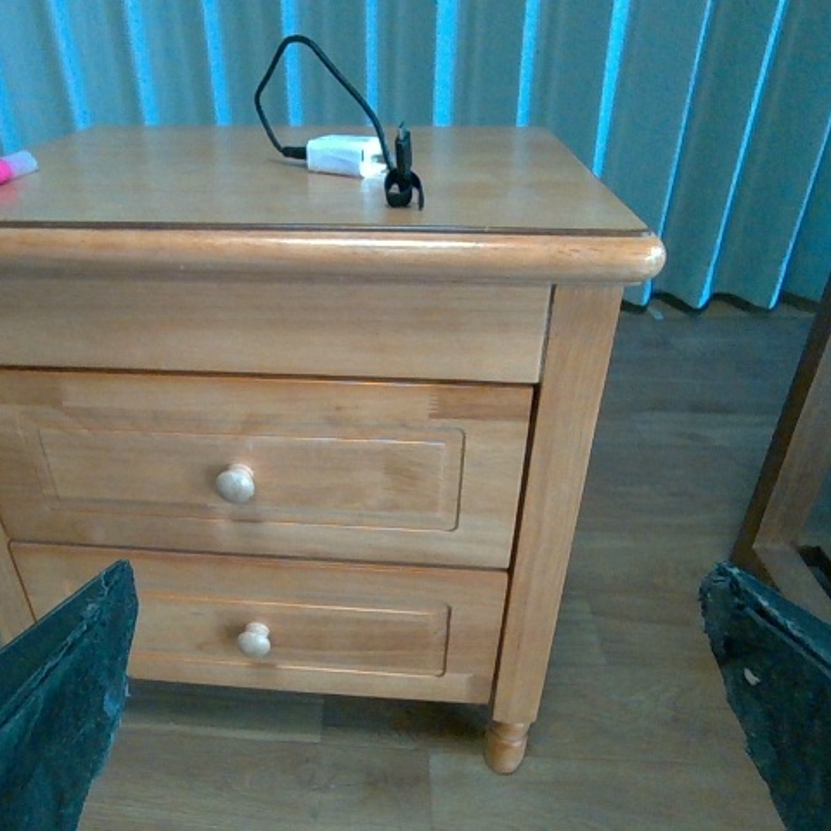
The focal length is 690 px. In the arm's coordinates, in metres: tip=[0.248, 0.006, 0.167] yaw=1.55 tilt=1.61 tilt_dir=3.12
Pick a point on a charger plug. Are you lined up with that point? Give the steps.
Charger plug: at (347, 156)
Going straight down, the gripper lands: below the image
Offset right in the image: about -0.011 m
Offset up in the image: about 0.433 m
Image right, in the arm's axes = (cos(yaw), sin(yaw)) = (cos(1.55), sin(1.55)) = (0.021, 1.000)
Image up, in the arm's axes = (-sin(yaw), cos(yaw)) = (-1.000, 0.021)
Move = offset right * image right + offset up * image up = -0.011 * (0.021, 1.000) + 0.433 * (-1.000, 0.021) = (-0.433, -0.002) m
Target = tip + move = (0.248, 0.006) + (-0.433, -0.002) = (-0.185, 0.004) m
Length of the move = sqrt((-0.433)^2 + (-0.002)^2) = 0.433 m
Lined up (within 0.02 m)? 0.433 >= 0.02, so no
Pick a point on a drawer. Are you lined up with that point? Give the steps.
Drawer: at (367, 468)
Going straight down, the gripper lands: below the image
Offset right in the image: about -0.002 m
Offset up in the image: about 0.306 m
Image right, in the arm's axes = (cos(yaw), sin(yaw)) = (cos(1.55), sin(1.55)) = (0.021, 1.000)
Image up, in the arm's axes = (-sin(yaw), cos(yaw)) = (-1.000, 0.021)
Move = offset right * image right + offset up * image up = -0.002 * (0.021, 1.000) + 0.306 * (-1.000, 0.021) = (-0.306, 0.004) m
Target = tip + move = (0.248, 0.006) + (-0.306, 0.004) = (-0.058, 0.010) m
Length of the move = sqrt((-0.306)^2 + 0.004^2) = 0.306 m
Lined up (within 0.02 m)? 0.306 >= 0.02, so no
